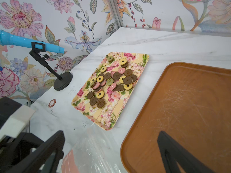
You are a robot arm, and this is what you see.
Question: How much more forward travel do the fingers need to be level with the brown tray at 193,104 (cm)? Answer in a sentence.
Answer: The forward offset of the brown tray at 193,104 from the gripper's fingertips along the gripper's pointing direction is 12.1cm.

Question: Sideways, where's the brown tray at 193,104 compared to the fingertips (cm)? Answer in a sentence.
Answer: With respect to the gripper tips, the lateral displacement of the brown tray at 193,104 is 19.2cm to the right.

